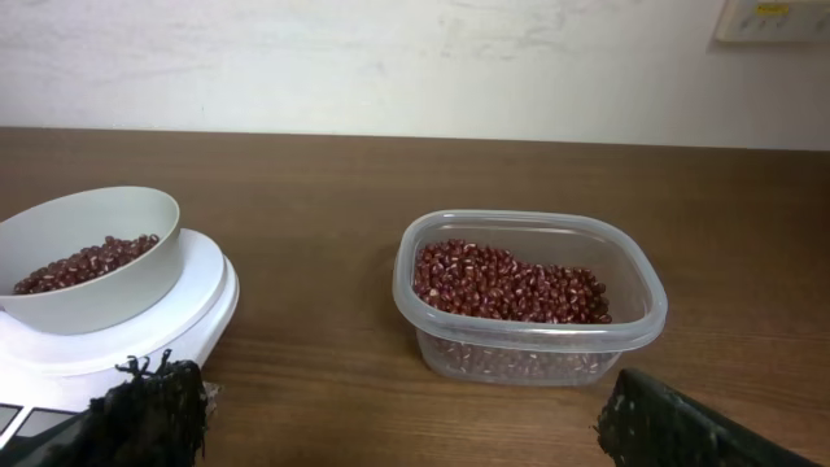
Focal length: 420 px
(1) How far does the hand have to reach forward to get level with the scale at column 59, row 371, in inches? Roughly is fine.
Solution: 5
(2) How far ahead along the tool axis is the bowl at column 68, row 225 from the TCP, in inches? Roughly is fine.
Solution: 8
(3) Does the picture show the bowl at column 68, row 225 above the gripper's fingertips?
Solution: yes
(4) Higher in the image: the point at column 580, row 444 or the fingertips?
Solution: the fingertips
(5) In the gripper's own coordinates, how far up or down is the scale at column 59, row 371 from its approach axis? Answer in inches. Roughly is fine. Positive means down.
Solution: 4
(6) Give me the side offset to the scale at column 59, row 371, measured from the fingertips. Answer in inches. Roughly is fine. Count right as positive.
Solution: -8
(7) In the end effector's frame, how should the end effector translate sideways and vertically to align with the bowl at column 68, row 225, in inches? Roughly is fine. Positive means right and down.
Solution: [-10, 2]
